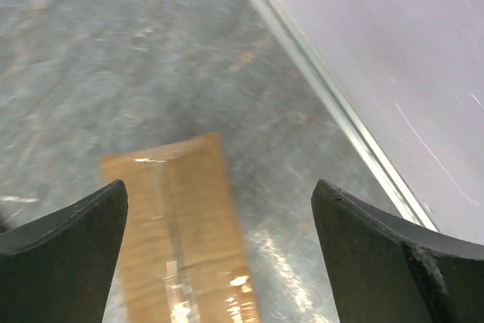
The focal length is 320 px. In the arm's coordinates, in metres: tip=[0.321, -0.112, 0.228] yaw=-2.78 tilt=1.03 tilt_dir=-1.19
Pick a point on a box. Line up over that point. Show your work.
Box: at (166, 172)
Where the gripper would land: (223, 188)
Gap right in the picture ~ -0.036 m
Gap up in the picture ~ 0.010 m
Picture right, in the arm's axes = (cos(yaw), sin(yaw)) = (cos(-2.78), sin(-2.78)) = (-0.935, -0.354)
Picture up, in the arm's axes = (-sin(yaw), cos(yaw)) = (0.354, -0.935)
Move = gap right * picture right + gap up * picture up = -0.036 * (-0.935, -0.354) + 0.010 * (0.354, -0.935) = (0.037, 0.003) m
New position = tip + move = (0.321, -0.112) + (0.037, 0.003) = (0.358, -0.109) m
Distance to move = sqrt(0.037**2 + 0.003**2) = 0.037 m
Lined up to begin with (within 0.02 m)? 0.037 >= 0.02, so no
